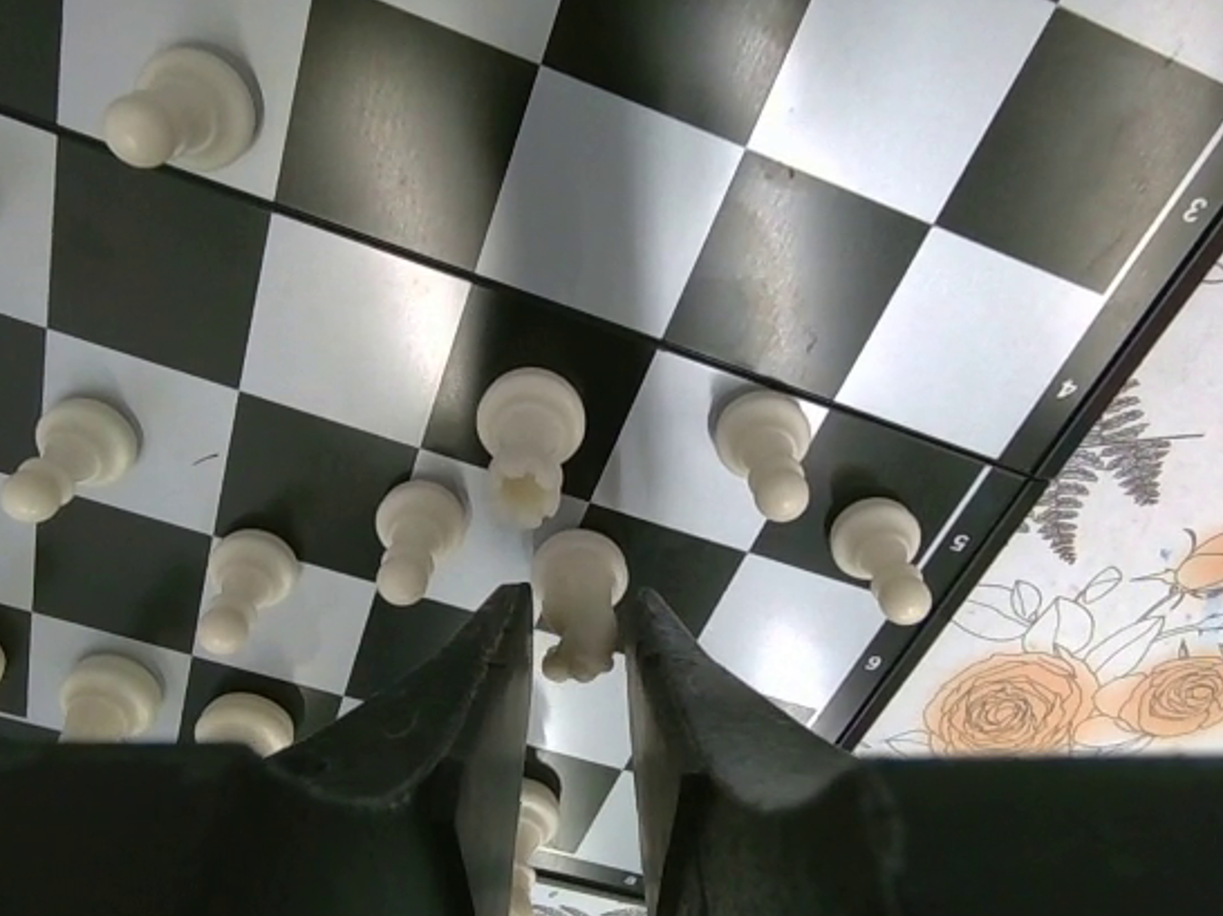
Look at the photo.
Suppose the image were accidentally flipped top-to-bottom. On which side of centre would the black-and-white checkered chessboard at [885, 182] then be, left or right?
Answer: right
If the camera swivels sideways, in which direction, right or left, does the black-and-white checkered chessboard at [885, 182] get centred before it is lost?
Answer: right
